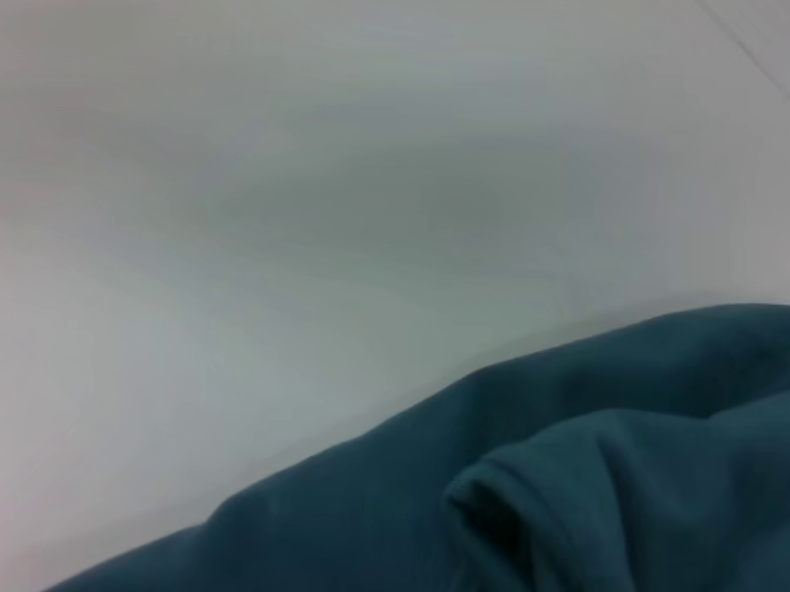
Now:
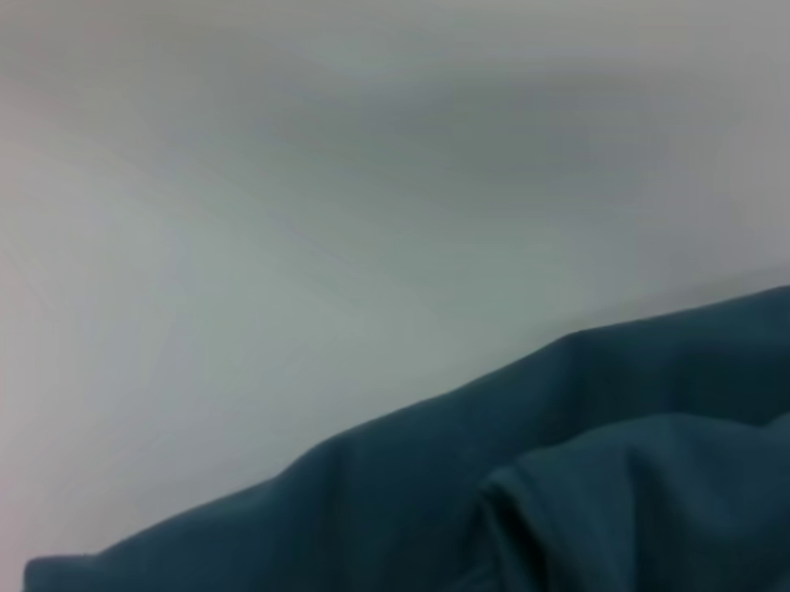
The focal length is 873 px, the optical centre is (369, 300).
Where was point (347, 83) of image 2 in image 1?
[254, 159]
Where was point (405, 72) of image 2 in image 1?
[308, 146]
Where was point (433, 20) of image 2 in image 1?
[334, 96]
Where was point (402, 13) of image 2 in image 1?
[305, 92]
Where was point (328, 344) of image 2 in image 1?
[242, 400]
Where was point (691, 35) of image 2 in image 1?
[577, 90]
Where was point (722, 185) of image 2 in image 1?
[609, 225]
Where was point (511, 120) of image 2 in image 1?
[410, 181]
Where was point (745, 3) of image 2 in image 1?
[628, 56]
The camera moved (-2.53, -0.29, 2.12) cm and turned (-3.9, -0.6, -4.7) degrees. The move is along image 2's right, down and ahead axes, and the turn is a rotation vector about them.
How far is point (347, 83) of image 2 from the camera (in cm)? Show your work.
Match in image 1: (254, 159)
Lens distortion: small
With the camera's turn undone = (254, 159) rotated by (3.9, 0.6, 4.7) degrees = (276, 89)
Parallax in x = 276 - 347 = -71 px
Pixels from centre = 276 - 369 = -93 px
Depth = (focal length * move right - pixels from centre * move ahead) / parallax = (873 * (-2.53) - (-93) * 2.12) / (-71) = (-2208.69 - (-197.16)) / (-71) = -2011.53 / (-71) = 28.3 cm
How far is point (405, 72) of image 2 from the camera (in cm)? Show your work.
Match in image 1: (308, 146)
Lens distortion: small
With the camera's turn undone = (308, 146) rotated by (3.9, 0.6, 4.7) degrees = (332, 80)
Parallax in x = 332 - 405 = -73 px
Pixels from centre = 332 - 369 = -37 px
Depth = (focal length * move right - pixels from centre * move ahead) / parallax = (873 * (-2.53) - (-37) * 2.12) / (-73) = (-2208.69 - (-78.44)) / (-73) = -2130.25 / (-73) = 29.2 cm
